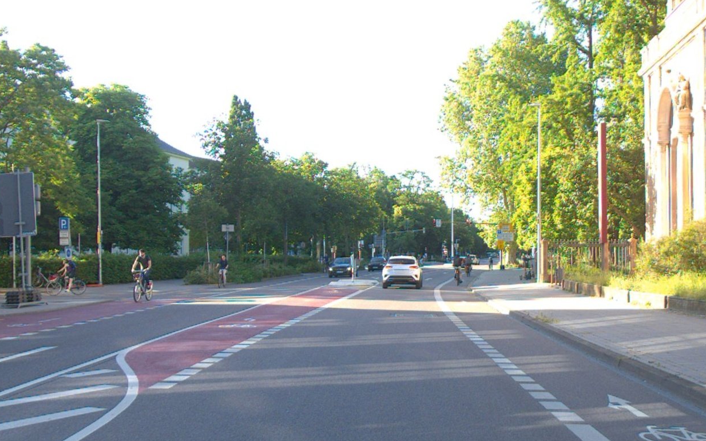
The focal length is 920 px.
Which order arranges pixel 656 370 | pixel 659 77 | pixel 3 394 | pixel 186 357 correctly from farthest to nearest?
1. pixel 659 77
2. pixel 186 357
3. pixel 656 370
4. pixel 3 394

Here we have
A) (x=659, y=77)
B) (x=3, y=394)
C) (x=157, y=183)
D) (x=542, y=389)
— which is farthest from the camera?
(x=157, y=183)

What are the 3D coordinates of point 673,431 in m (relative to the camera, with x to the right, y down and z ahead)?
(2.92, 1.83, 8.29)

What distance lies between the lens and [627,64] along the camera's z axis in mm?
52282

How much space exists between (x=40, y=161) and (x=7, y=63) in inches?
210

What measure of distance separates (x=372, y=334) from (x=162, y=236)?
49.3 m

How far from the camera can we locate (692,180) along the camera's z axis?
36546 millimetres

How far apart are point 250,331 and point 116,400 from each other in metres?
8.96

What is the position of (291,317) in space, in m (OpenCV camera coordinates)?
(-1.54, 2.33, 23.16)

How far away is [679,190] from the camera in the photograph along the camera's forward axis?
3652 cm

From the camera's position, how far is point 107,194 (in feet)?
195

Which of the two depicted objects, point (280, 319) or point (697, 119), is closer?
point (280, 319)

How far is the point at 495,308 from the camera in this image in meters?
26.8

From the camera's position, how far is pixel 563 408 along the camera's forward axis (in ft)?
31.3

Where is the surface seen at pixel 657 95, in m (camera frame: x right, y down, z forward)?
(13.96, -5.44, 42.38)

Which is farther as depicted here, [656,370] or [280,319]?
[280,319]

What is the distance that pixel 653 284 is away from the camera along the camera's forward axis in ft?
81.6

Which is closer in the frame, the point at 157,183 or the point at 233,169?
the point at 233,169

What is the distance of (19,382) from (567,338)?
1011 centimetres

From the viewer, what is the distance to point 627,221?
44994 millimetres

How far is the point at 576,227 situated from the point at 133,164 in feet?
109

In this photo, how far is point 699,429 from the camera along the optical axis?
850 cm

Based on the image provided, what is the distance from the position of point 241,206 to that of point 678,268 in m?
38.8
